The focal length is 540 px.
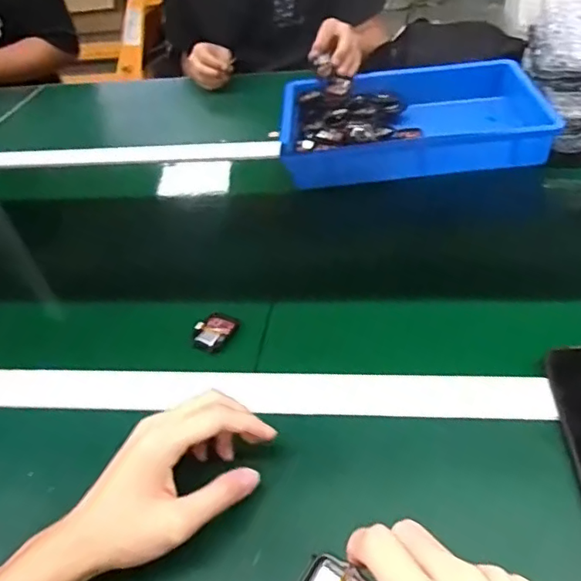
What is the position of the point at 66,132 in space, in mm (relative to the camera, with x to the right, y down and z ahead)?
(-557, -403, 1386)

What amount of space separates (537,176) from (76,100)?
1132mm

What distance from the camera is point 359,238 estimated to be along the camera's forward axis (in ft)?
3.39

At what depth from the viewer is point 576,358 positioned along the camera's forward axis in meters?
0.45

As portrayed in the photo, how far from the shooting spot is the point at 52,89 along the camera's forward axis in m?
1.31

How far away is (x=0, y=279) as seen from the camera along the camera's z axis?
1.20 metres

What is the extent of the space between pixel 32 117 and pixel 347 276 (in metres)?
0.76

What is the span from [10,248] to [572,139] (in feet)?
3.42

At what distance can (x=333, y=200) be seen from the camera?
1.01 meters

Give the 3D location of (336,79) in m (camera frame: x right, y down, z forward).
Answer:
(0.072, -0.330, 0.811)

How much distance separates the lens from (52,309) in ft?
3.00

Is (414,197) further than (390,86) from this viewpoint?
Yes

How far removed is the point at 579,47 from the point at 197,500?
72.1cm

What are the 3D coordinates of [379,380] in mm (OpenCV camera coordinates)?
(85, 83, 506)

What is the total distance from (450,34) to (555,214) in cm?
33.9

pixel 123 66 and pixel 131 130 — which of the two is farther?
pixel 123 66

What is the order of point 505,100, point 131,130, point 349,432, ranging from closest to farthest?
point 349,432
point 505,100
point 131,130

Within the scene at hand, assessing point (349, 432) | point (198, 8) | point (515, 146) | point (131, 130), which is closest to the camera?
point (349, 432)

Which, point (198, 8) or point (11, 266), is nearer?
point (198, 8)

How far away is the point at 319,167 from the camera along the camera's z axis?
0.70 meters

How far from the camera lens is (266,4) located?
1.12 meters

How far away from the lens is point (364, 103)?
2.681ft

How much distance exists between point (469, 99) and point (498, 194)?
0.17 meters
